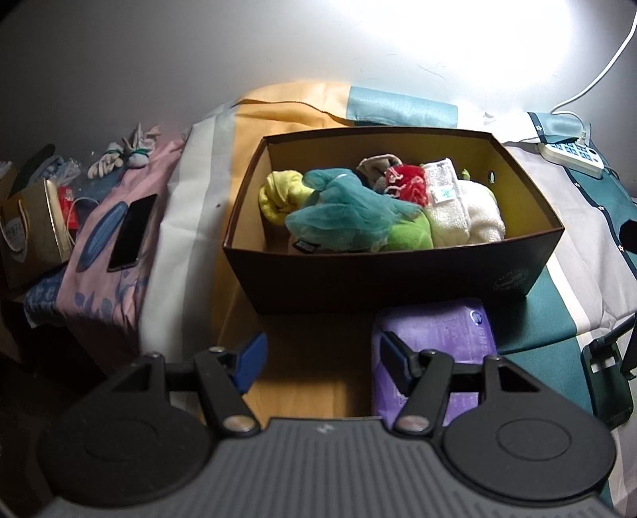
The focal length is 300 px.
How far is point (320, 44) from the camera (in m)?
0.48
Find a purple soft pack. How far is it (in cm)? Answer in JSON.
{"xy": [454, 328], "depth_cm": 22.3}
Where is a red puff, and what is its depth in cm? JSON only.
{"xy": [405, 180], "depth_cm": 29.6}
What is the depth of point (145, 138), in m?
0.59
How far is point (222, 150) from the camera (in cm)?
47.7
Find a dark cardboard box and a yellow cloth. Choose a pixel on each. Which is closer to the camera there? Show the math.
Dark cardboard box: pixel (277, 281), depth ≈ 25.9 cm
Yellow cloth: pixel (284, 193), depth ≈ 33.9 cm
Depths: 25.9 < 33.9
Closer to the camera: dark cardboard box
